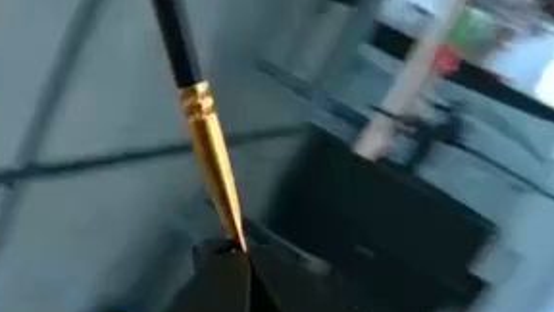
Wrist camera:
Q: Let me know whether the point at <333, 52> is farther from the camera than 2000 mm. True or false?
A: True.
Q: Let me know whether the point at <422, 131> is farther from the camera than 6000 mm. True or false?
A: False.
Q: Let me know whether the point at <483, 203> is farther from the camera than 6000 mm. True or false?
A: False.
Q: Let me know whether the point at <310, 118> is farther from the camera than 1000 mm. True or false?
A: True.
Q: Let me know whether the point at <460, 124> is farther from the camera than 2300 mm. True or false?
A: True.
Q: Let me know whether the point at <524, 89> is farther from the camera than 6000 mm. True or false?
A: False.
